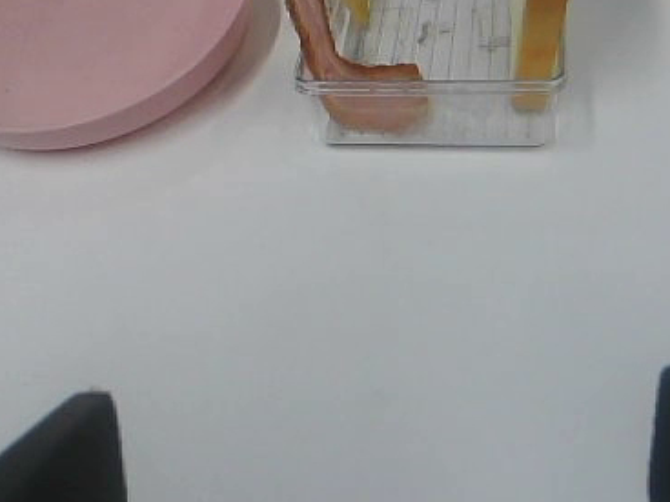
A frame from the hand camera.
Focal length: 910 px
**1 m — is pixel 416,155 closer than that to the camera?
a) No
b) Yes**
b

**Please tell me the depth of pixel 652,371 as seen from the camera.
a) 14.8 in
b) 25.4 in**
a

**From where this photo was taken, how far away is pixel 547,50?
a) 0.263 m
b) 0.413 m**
b

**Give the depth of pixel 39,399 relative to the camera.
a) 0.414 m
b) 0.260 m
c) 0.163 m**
a

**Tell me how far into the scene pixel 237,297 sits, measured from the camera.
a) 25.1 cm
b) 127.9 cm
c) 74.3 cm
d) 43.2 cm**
d

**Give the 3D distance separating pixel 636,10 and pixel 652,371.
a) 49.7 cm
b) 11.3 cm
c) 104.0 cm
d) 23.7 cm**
d

